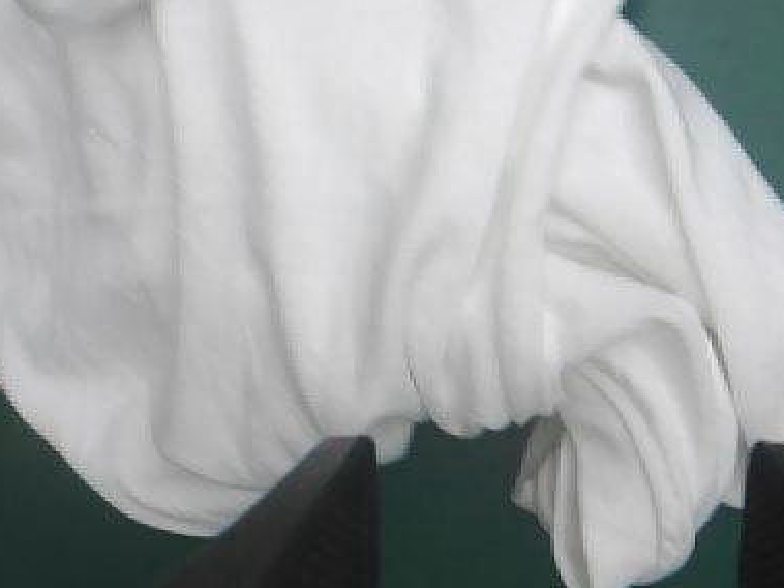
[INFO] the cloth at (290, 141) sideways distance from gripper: 0.072 m left
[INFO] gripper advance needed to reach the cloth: 0.169 m
